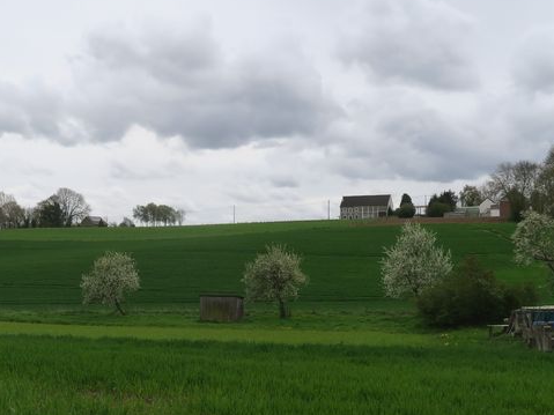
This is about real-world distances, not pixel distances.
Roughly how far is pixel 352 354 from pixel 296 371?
5.12 meters

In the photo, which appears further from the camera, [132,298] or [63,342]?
[132,298]

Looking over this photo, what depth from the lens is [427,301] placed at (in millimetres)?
35284

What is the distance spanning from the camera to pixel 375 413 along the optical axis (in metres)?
8.66

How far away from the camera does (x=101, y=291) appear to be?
44660mm

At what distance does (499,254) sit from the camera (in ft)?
251

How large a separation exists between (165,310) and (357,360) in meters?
32.8

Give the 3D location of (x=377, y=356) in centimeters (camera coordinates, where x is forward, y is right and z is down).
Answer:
(1666, 255, 378)

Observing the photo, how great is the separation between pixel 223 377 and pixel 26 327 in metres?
24.7

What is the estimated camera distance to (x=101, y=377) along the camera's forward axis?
1146 cm

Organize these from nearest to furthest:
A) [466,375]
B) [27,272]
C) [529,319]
[466,375] → [529,319] → [27,272]

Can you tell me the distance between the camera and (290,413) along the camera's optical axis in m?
8.59

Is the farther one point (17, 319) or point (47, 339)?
point (17, 319)

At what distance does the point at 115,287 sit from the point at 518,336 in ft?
90.1

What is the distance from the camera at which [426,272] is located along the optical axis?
43.2 metres

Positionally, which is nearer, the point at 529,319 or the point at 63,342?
the point at 63,342

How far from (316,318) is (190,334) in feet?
41.2

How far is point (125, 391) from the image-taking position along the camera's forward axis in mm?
10427

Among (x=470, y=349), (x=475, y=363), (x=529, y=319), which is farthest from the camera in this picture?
(x=529, y=319)

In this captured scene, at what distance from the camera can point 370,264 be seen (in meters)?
72.7

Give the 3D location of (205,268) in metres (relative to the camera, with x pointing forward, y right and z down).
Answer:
(71.35, -7.83, 6.69)

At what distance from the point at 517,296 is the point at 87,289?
2794 centimetres

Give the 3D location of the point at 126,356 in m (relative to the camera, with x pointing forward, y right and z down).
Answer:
(14.75, -3.38, 3.35)
